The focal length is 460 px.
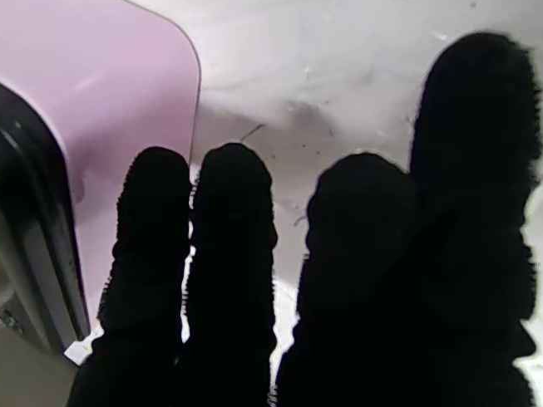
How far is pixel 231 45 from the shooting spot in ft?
0.446

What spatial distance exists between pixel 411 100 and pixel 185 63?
0.213ft

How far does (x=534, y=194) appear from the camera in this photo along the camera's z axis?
12.0 centimetres

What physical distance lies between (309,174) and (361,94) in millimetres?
33

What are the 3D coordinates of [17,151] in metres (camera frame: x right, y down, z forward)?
(-0.056, -0.011, 0.093)

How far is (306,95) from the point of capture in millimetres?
134

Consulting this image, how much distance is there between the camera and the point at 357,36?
0.118 m

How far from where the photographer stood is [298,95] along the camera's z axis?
13.5cm

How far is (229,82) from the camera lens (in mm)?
144

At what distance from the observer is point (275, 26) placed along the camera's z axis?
0.127 m

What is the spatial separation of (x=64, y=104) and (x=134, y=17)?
45 millimetres

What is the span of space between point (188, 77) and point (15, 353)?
1.355 feet

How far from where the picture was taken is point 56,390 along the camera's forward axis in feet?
1.332

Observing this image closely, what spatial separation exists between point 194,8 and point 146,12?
16 mm

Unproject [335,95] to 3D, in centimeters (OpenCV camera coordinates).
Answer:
(1.7, -3.0, 13.0)

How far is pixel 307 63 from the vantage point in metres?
0.128

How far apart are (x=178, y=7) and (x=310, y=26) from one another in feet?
0.142

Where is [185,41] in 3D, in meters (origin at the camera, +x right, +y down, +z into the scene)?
(-0.027, -0.050, 0.138)
